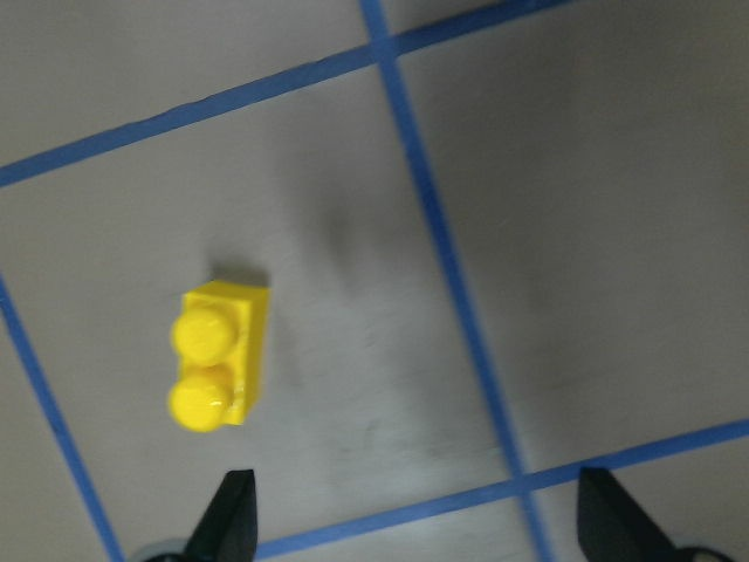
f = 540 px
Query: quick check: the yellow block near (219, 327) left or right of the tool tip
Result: left
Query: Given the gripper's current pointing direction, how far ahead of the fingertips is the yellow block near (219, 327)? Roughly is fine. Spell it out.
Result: eight centimetres
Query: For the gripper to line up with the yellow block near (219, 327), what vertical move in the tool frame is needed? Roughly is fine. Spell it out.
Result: up by three centimetres
